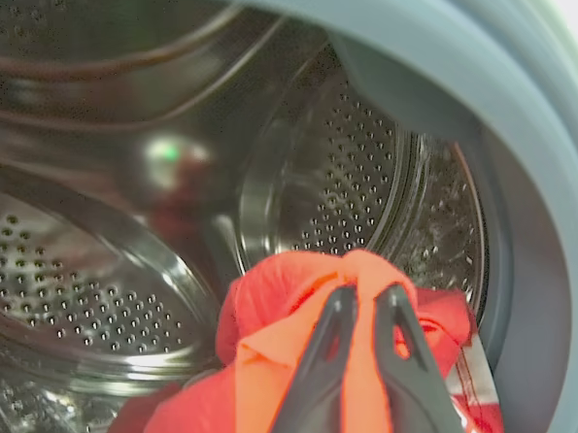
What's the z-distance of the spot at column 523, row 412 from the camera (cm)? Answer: 18.9 cm
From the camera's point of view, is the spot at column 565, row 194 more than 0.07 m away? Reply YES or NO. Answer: YES
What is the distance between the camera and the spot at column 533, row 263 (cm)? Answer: 14.4 cm
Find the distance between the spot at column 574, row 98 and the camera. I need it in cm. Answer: 10.7 cm
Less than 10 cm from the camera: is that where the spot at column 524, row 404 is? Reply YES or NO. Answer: NO
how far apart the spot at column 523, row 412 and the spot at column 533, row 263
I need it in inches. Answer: 3.3 in
